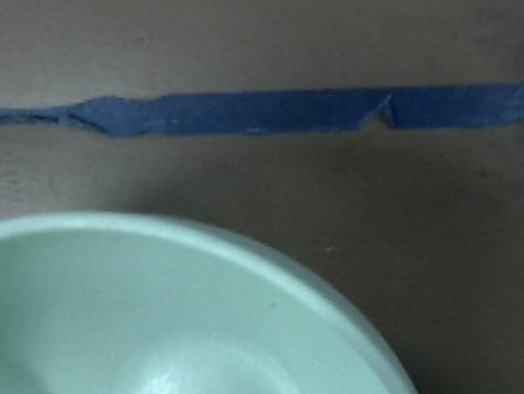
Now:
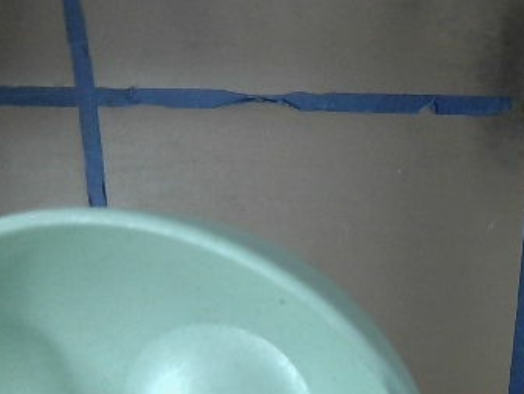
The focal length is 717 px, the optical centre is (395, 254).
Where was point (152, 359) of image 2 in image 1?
moved
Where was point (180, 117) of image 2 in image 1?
out of view
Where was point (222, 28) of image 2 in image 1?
out of view
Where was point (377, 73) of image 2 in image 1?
[264, 48]
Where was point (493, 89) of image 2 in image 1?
[513, 67]
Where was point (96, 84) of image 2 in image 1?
out of view
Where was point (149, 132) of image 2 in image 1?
out of view
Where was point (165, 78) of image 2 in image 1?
out of view
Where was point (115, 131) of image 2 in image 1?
out of view
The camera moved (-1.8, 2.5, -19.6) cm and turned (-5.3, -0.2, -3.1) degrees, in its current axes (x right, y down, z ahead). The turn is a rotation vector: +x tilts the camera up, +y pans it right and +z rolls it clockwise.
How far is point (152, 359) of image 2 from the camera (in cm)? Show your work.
Match in image 1: it moved, so can't triangulate
Estimated depth ~ 18.9 cm
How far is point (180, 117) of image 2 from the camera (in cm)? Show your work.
Match in image 1: out of view, so can't triangulate
Estimated depth ~ 37.0 cm
